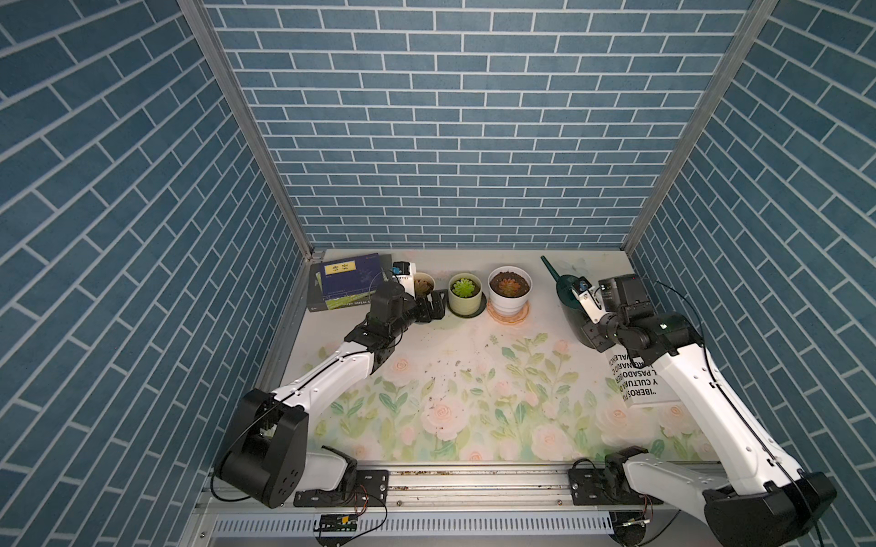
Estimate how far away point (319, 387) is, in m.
0.500
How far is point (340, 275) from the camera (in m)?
1.053
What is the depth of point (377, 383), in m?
0.913
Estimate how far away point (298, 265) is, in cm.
122.7
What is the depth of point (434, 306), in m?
0.765
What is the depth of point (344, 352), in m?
0.579
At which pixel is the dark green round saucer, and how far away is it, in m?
(483, 306), 1.061 m
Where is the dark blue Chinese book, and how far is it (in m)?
(342, 277), 1.050 m
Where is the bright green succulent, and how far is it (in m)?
(464, 287), 1.007 m
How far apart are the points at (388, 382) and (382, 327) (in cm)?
32.2
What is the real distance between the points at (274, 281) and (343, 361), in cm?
63.7
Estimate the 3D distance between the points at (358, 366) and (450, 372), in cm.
40.9
